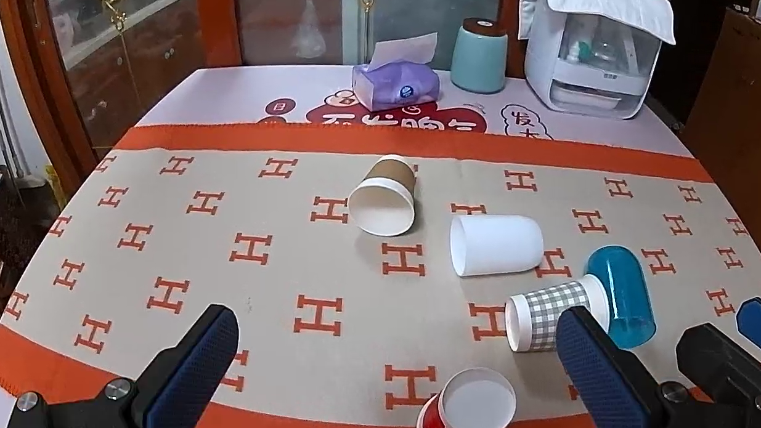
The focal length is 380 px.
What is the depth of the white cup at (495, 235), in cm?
39.9
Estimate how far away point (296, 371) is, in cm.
31.2
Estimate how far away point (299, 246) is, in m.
0.423
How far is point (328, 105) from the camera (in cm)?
66.7
